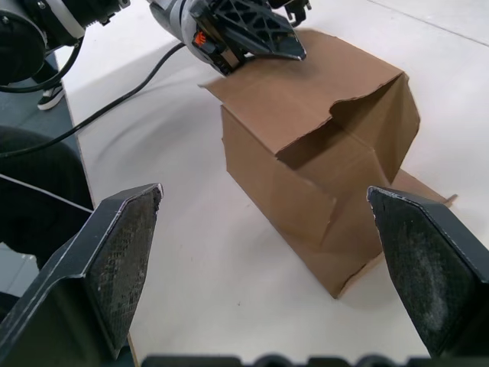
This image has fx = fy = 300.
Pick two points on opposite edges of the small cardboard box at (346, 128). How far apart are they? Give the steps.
Physical span: about 12.3 cm
Endpoints: (256, 204), (407, 78)
Apparent span = sqrt((407 - 256)^2 + (204 - 78)^2) = 197 px
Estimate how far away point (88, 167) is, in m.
0.288
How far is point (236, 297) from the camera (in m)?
0.189
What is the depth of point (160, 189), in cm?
10.8
